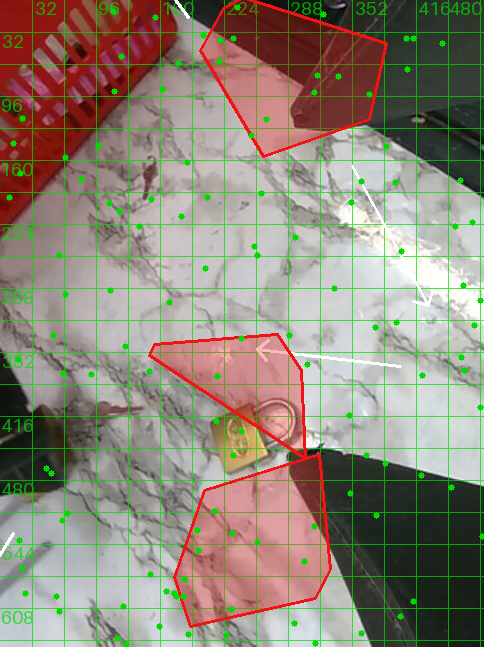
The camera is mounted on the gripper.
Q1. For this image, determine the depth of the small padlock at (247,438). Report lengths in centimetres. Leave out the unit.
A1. 38.5

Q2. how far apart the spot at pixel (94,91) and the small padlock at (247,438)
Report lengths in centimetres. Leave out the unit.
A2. 34.5

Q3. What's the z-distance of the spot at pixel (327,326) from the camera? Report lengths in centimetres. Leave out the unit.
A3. 39.9

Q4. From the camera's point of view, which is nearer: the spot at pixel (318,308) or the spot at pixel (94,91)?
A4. spot at pixel (318,308)

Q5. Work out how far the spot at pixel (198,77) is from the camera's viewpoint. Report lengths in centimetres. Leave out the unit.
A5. 52.1

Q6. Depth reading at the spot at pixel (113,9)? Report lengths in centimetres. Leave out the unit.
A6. 47.6

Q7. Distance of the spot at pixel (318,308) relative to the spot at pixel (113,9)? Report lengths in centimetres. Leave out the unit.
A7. 31.5

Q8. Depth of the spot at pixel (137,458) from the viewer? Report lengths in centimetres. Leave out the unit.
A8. 42.3

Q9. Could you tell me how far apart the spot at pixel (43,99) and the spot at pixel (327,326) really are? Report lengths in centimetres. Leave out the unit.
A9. 30.8

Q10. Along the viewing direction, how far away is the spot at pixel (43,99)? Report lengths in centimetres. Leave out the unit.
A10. 47.7

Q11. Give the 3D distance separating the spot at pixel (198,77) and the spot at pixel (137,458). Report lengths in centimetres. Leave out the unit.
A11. 33.9

